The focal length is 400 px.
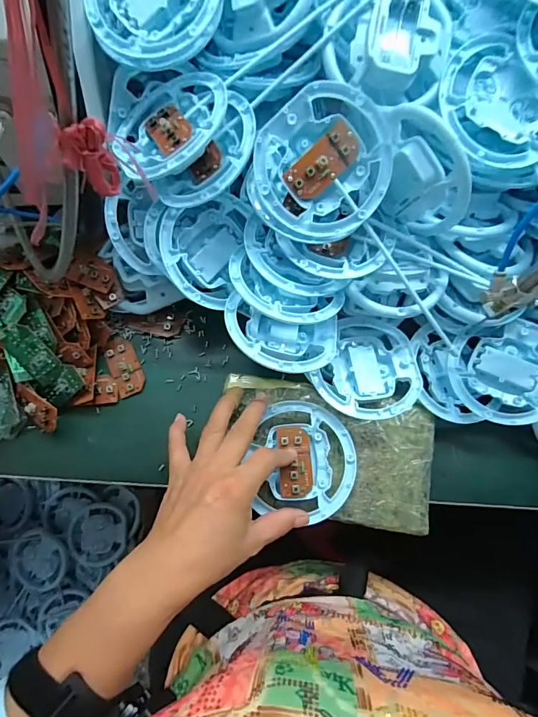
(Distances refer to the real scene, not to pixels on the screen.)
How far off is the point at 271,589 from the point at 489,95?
0.494 meters

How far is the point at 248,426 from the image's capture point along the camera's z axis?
33.0 cm

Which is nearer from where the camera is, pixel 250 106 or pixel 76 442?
pixel 250 106

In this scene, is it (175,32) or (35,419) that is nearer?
(175,32)

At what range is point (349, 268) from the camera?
1.128ft

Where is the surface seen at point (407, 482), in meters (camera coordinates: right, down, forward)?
(0.128, 0.115, 0.370)

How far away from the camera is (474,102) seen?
1.080 feet

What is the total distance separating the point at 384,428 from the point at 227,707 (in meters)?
0.255

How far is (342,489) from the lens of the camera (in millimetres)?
349

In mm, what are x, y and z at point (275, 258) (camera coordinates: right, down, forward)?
(6, -88, 362)

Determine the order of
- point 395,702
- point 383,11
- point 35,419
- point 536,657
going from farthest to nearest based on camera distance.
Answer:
point 536,657
point 35,419
point 383,11
point 395,702

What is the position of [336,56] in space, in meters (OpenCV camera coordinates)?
(0.055, -0.243, 0.337)

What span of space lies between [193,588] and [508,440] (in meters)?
0.332

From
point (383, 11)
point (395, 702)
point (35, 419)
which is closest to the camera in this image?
point (395, 702)

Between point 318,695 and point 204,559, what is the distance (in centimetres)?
10.6

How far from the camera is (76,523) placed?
0.705 metres

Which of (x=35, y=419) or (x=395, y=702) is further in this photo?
(x=35, y=419)

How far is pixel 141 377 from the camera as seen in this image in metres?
0.407

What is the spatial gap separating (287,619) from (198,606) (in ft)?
0.506

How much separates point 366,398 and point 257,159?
0.713 feet

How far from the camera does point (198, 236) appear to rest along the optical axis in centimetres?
37.5

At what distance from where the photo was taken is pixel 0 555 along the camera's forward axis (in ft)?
2.282

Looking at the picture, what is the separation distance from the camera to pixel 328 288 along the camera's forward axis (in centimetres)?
35.6
